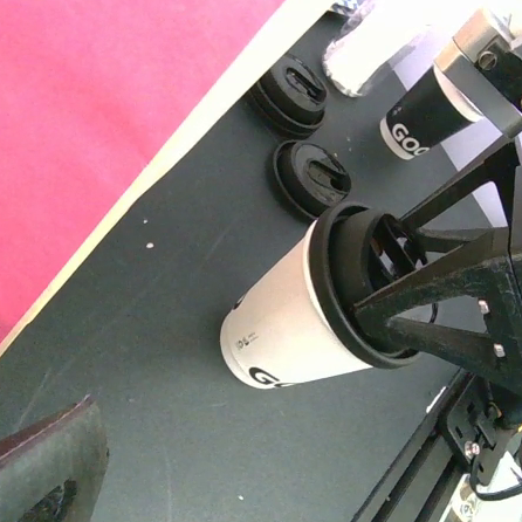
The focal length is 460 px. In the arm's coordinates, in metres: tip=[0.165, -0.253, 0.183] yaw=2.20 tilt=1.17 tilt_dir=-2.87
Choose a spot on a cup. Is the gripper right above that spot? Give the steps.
Cup: at (288, 329)
Where the gripper would land: (70, 508)
Offset right in the picture ≈ 0.062 m
Offset up in the picture ≈ 0.083 m
Picture right, in the arm's axes = (cos(yaw), sin(yaw)) = (cos(2.20), sin(2.20)) = (-0.589, 0.808)
Picture up, in the arm's axes = (-sin(yaw), cos(yaw)) = (-0.808, -0.589)
Move = offset right × picture right + offset up × picture up = 0.062 × (-0.589, 0.808) + 0.083 × (-0.808, -0.589) = (-0.104, 0.001) m
Target = tip + move = (0.165, -0.253) + (-0.104, 0.001) = (0.061, -0.252) m
Length of the move = √((-0.104)² + 0.001²) = 0.104 m
Lined up (within 0.02 m)? 0.104 ≥ 0.02, so no
